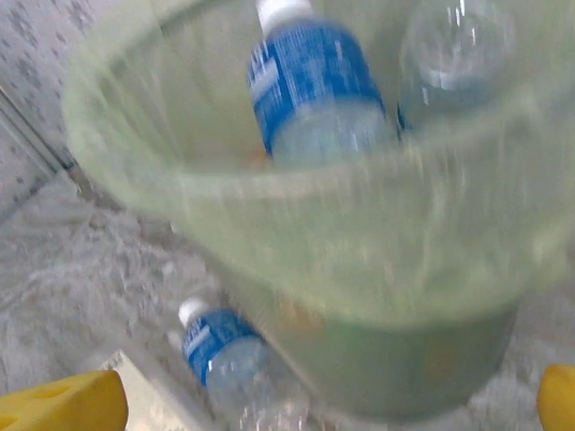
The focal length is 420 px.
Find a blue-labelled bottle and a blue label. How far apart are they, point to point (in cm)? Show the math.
Blue-labelled bottle: pixel (319, 106), depth ~ 18.6 cm
Blue label: pixel (311, 61), depth ~ 18.8 cm
Gap in the image plane ~ 2.2 cm
Depth gap = 18.8 - 18.6 = 0.2 cm
Total distance = sqrt(gap in the image plane**2 + depth gap**2) = sqrt(2.2**2 + 0.2**2) = 2.2 cm
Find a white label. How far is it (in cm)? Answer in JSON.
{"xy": [157, 429], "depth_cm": 31.8}
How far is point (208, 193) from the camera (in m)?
0.130
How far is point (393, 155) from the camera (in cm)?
11.6
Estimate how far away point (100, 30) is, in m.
0.237
